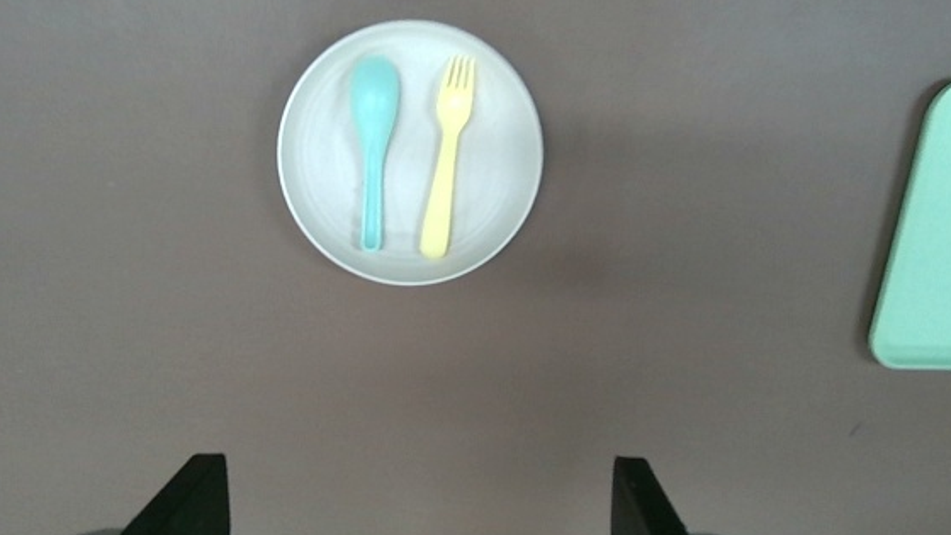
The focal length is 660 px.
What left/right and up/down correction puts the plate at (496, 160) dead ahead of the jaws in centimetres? Go 3.7 centimeters right and 10.2 centimeters up.
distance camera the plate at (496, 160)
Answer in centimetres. 51.3 centimeters, roughly.
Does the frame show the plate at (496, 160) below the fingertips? No.
